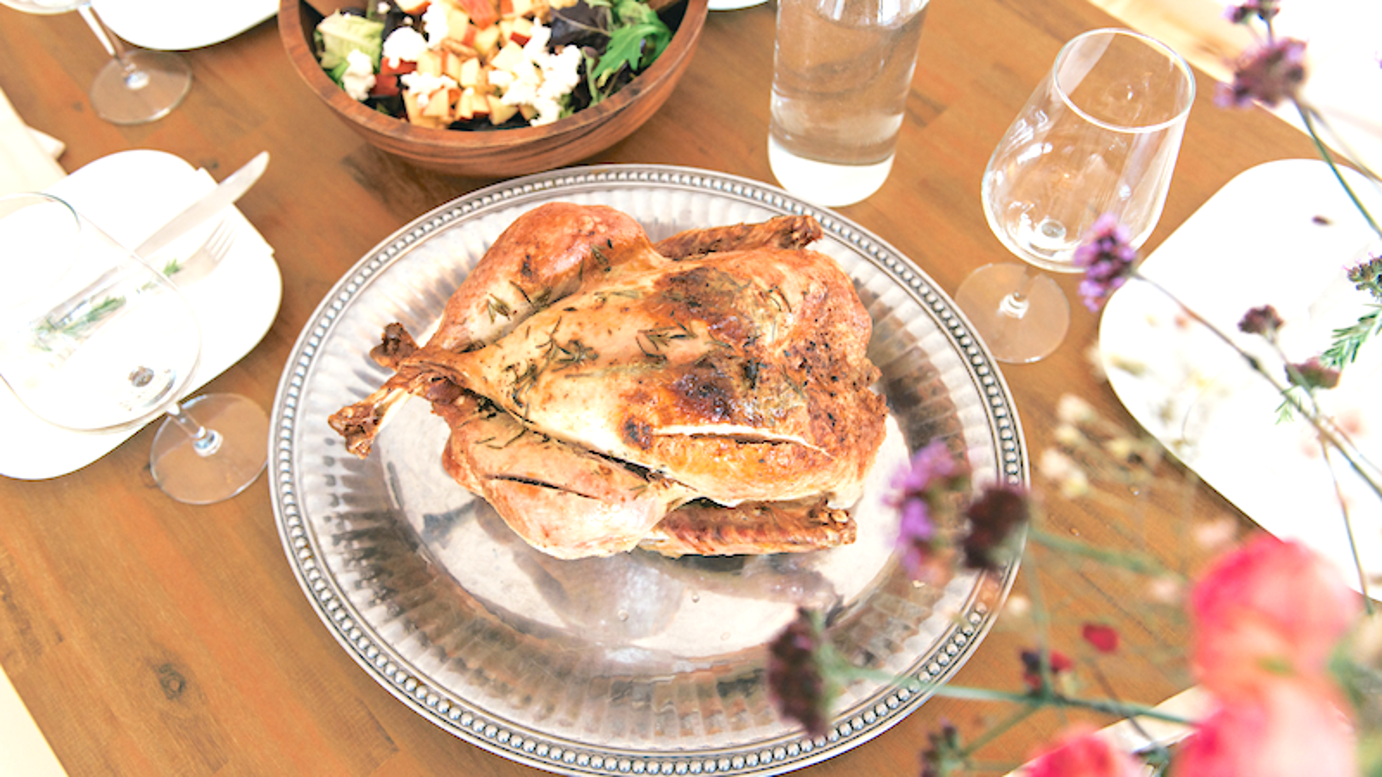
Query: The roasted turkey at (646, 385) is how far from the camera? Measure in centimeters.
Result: 47.9
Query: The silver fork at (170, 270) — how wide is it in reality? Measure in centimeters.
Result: 3.0
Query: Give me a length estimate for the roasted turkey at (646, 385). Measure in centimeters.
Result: 25.9
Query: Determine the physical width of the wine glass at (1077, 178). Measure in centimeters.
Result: 9.2
